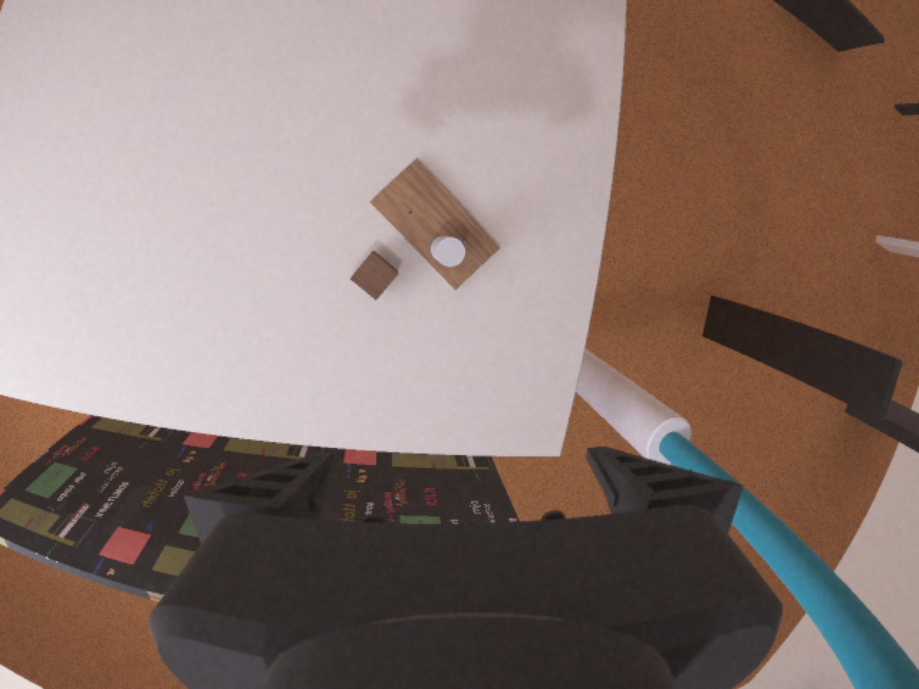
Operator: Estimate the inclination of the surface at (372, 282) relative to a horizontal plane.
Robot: 0 deg
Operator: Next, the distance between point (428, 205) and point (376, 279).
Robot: 104 mm
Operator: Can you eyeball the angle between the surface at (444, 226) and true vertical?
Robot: 90 deg
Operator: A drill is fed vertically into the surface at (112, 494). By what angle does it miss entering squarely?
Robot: 90 deg
